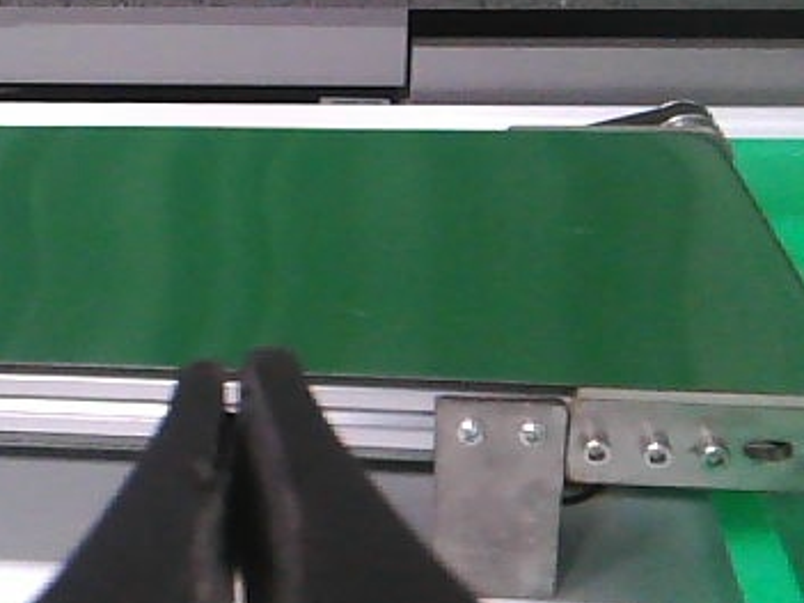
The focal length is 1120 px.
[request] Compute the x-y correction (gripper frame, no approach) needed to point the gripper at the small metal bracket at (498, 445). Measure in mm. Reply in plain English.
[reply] The alignment correction needed for the small metal bracket at (498, 445) in the tool frame is 68 mm to the right and 108 mm down.
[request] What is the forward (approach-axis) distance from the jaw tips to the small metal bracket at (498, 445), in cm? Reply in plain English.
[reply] The remaining forward travel before the fingers are even with the small metal bracket at (498, 445) is 14.7 cm.
